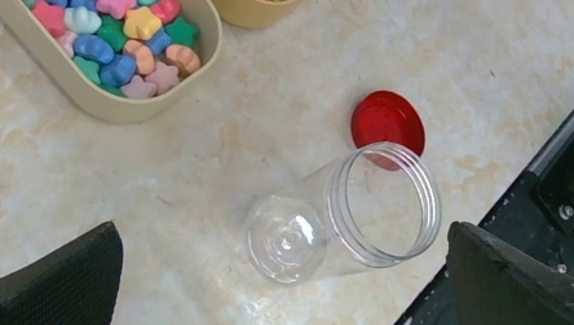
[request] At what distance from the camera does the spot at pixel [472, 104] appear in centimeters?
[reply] The distance between the lens and the spot at pixel [472, 104] is 51.1 cm.
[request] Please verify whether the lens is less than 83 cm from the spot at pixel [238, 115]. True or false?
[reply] True.
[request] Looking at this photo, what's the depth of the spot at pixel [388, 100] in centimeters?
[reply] From the lens, the spot at pixel [388, 100] is about 45.1 cm away.
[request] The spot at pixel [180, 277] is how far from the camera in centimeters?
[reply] Judging by eye, the spot at pixel [180, 277] is 34.3 cm from the camera.
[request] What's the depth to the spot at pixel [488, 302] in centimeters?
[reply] Judging by eye, the spot at pixel [488, 302] is 12.0 cm from the camera.
